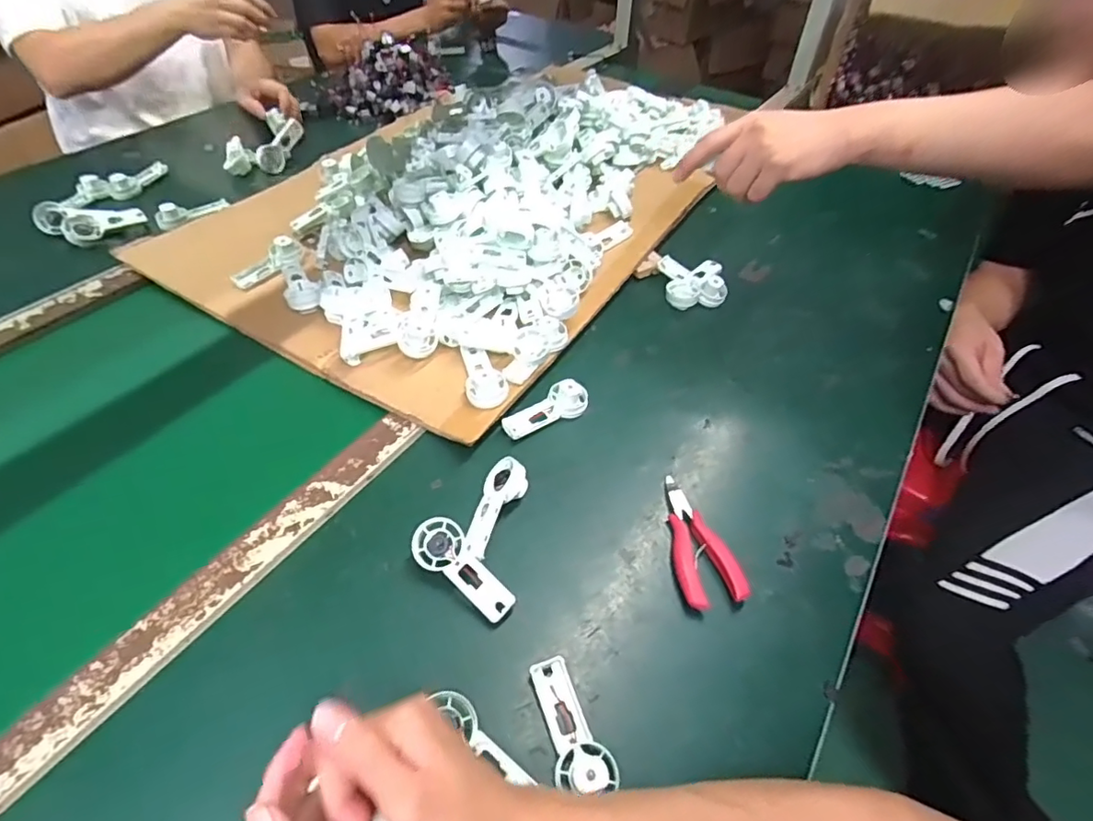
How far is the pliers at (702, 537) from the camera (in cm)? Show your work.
Edge pixels: (667, 475), (740, 604)
Physical size across the line of sight ≈ 12.7 cm
Apparent size = √((740 - 667)² + (604 - 475)²) = 148 px
Focal length ≈ 570 px
Distance from the camera = focal length · physical size / apparent size = 570 · 12.7 / 148 = 48.9 cm
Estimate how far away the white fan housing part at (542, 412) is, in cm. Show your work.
Edge pixels: (509, 438), (584, 387)
Physical size across the line of sight ≈ 9.1 cm
Apparent size = √((584 - 509)² + (438 - 387)²) = 91 px
Distance from the camera = focal length · physical size / apparent size = 570 · 9.1 / 91 = 57.0 cm
